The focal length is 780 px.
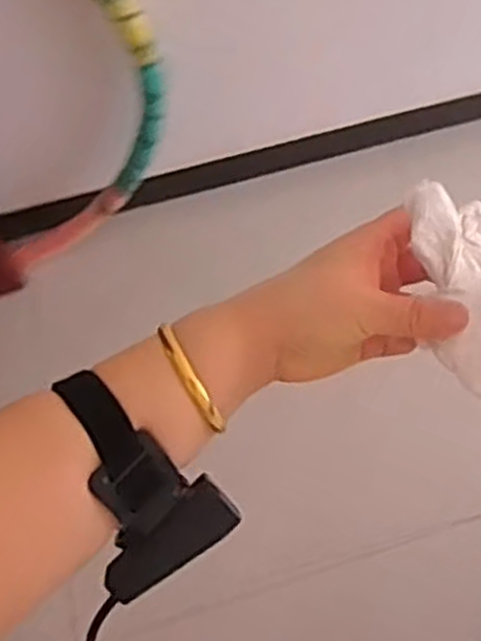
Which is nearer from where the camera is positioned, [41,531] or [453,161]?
[41,531]

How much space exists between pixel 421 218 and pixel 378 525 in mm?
1277

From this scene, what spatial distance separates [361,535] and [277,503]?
200 millimetres

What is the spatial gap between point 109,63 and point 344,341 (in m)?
1.137

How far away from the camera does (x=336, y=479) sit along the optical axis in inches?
65.19

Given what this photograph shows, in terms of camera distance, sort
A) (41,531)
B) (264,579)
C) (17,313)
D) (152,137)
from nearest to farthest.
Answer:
1. (41,531)
2. (152,137)
3. (17,313)
4. (264,579)

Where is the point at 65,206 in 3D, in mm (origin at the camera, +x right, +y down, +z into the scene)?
(-348, -231, 1588)

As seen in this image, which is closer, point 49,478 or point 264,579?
point 49,478

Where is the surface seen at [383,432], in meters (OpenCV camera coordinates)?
(0.292, 0.225, 1.604)

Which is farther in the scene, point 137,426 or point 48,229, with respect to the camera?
point 48,229

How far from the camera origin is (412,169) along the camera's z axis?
1645 millimetres

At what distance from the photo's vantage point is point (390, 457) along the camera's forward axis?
1594 millimetres

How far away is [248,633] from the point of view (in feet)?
5.459

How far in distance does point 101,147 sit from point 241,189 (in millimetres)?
293

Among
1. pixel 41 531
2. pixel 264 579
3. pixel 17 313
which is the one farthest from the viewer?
pixel 264 579

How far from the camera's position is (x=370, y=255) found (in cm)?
41.9

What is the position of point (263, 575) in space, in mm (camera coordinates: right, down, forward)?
(53, 522, 1693)

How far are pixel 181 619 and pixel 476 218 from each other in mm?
1462

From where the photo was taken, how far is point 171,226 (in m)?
1.606

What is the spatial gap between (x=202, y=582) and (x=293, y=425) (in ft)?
1.220

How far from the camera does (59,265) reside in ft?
5.034

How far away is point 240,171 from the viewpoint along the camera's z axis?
5.194 ft

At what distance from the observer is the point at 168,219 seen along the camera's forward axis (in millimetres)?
1598
